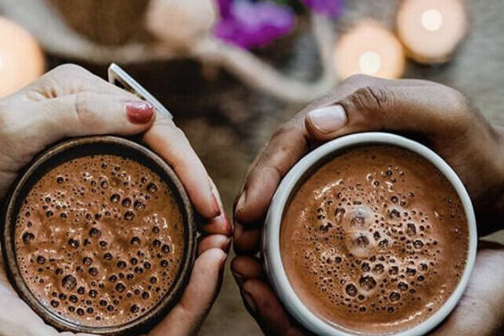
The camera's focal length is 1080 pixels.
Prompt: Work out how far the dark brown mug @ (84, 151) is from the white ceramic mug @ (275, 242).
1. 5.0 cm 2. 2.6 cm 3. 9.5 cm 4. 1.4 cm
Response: 3

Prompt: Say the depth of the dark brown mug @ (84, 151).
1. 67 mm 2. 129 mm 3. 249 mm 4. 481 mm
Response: 4

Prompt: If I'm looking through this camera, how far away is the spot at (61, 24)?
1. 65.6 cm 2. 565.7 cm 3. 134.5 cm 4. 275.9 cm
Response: 1

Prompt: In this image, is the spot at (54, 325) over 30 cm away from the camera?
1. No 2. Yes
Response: 2

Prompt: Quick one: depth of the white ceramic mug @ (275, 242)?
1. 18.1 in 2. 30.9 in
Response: 1

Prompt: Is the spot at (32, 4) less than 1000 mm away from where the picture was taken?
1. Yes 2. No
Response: 1

